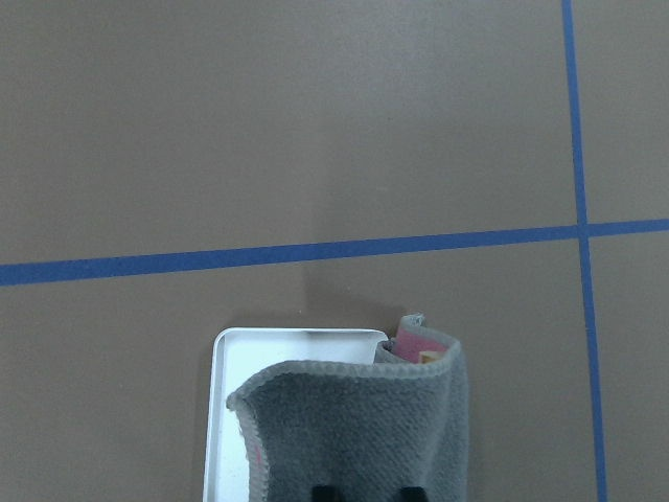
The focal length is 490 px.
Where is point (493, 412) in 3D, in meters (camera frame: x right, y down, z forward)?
(0.110, 0.110, 0.336)

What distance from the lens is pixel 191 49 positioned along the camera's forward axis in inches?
10.48

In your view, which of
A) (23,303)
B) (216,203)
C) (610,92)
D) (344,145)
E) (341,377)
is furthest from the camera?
(610,92)

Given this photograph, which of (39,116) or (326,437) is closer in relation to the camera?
(326,437)

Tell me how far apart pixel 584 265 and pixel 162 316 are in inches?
12.05

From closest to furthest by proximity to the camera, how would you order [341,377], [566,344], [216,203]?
1. [341,377]
2. [216,203]
3. [566,344]

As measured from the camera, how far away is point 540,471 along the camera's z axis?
351 millimetres

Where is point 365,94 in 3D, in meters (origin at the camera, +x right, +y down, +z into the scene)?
(0.019, -0.100, 0.306)

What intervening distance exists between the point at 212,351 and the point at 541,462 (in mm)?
252

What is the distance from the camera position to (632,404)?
1.275 ft

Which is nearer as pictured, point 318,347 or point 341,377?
point 341,377

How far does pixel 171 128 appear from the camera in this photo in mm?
261

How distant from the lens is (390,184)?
0.310 meters

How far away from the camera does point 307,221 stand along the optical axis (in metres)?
0.289

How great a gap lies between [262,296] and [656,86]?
1.248ft

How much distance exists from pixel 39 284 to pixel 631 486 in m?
0.444

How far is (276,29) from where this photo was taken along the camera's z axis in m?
0.285

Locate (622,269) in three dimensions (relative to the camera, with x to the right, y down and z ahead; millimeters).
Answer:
(230, 12, 388)

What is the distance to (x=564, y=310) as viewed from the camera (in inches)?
14.31

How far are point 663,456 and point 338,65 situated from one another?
406 millimetres

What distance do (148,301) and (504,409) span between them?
0.246m

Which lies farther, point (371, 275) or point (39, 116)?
point (371, 275)

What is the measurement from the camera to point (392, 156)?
1.021 ft
